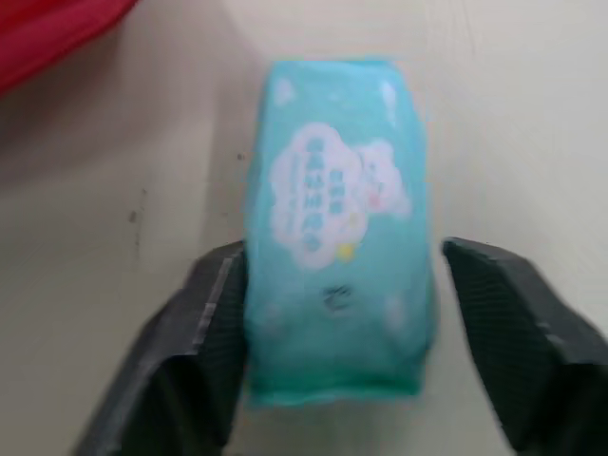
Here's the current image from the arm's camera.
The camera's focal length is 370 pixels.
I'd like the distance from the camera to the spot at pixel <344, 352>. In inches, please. It's 3.0 in away.
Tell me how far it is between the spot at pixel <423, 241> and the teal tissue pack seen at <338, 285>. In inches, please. The distance is about 1.0 in.
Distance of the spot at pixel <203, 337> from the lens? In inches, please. That's 2.4 in.
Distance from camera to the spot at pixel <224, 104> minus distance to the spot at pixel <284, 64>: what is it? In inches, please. Around 1.2 in deeper.
